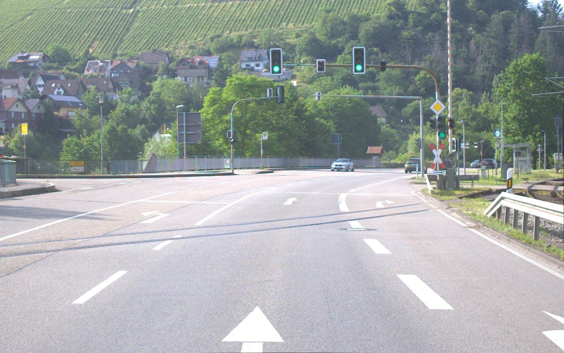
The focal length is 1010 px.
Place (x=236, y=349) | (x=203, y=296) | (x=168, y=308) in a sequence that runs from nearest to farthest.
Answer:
(x=236, y=349), (x=168, y=308), (x=203, y=296)

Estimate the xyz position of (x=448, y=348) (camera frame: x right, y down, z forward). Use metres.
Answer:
(1.42, 1.47, 8.49)

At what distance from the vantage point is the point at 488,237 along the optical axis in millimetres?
20905

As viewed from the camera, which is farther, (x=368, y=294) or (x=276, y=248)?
(x=276, y=248)

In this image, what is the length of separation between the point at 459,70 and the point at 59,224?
32.1 meters

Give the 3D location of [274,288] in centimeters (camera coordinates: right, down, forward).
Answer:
(-7, 136, 1203)

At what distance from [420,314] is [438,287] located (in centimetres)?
234

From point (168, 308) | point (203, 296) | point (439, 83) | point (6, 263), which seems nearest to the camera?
point (168, 308)

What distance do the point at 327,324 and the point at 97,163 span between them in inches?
2159

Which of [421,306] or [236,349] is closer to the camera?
[236,349]

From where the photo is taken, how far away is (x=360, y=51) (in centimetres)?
4910

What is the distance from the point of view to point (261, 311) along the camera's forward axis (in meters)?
10.3

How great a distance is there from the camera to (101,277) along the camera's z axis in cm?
1276

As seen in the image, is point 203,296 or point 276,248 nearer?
point 203,296

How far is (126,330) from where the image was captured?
9.03m

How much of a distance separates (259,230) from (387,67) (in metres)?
28.5

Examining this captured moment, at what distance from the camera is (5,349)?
26.4 ft

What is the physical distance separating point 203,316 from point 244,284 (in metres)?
2.60

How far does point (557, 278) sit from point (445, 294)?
2.86 metres

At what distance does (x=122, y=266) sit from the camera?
14.1 m

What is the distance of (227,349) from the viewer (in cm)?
813

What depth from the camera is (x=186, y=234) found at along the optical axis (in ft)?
66.9

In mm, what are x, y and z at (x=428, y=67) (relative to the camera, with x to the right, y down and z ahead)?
(7186, -5062, 48839)
